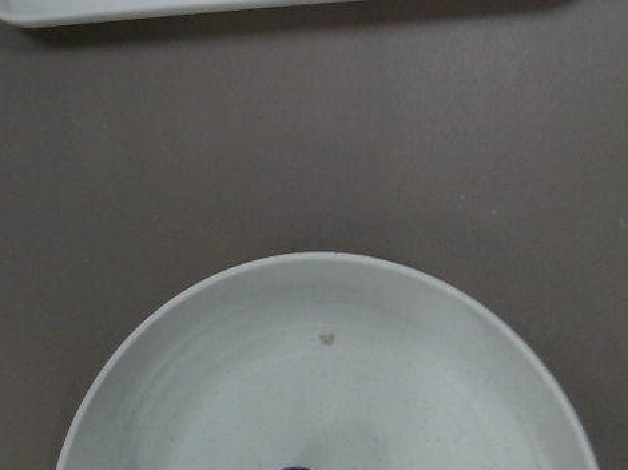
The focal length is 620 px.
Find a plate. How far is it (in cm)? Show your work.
Location: (349, 367)
Edge pixels: (90, 389), (559, 389)
Apparent size = 559 - 90 = 469 px
Real size ≈ 17.6 cm
Distance from the camera = focal length * real size / apparent size = 620 * 17.6 / 469 = 23.3 cm
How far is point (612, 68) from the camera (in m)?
0.28
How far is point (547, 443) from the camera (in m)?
0.23
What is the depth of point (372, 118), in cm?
28.5
